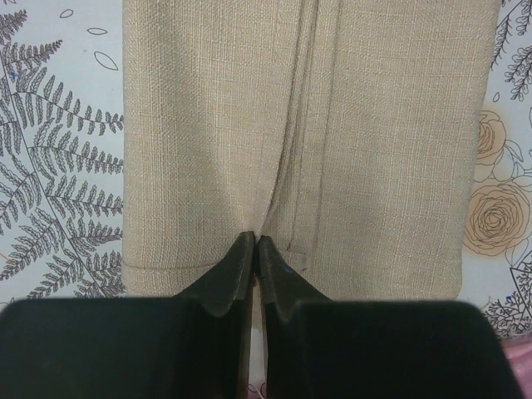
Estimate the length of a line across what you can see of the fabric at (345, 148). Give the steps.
Real size ≈ 15.4 cm
Opposite edges: (126, 148), (476, 149)
Size in pixels = √((476 - 126)² + (149 - 148)²) = 350 px
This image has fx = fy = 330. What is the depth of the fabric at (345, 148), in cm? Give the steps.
Depth = focal length · real size / size in pixels = 330 · 15.4 / 350 = 14.5 cm
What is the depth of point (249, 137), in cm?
14.6
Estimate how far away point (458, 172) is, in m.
0.147
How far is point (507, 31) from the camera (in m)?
0.151
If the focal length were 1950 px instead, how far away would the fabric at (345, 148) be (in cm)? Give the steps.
Depth = focal length · real size / size in pixels = 1950 · 15.4 / 350 = 85.8 cm
